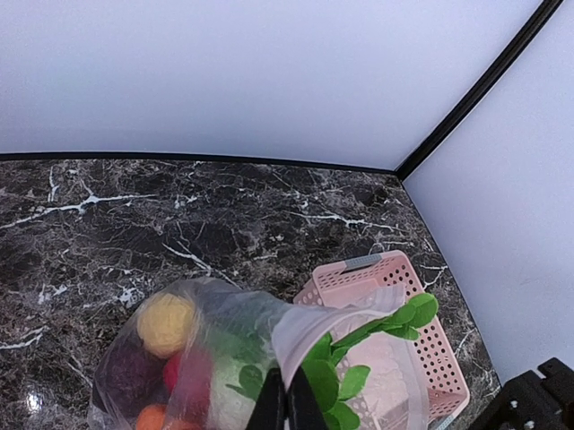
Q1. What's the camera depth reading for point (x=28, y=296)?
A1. 11.3 inches

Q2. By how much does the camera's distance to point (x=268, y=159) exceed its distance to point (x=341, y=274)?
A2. 7.8 inches

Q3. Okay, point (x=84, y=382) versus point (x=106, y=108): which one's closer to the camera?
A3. Point (x=84, y=382)

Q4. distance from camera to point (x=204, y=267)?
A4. 16.8 inches

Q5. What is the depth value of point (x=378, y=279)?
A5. 21.4 inches

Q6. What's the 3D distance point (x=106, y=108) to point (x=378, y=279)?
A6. 21.9 inches

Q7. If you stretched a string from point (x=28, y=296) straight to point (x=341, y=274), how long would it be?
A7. 17.3 inches

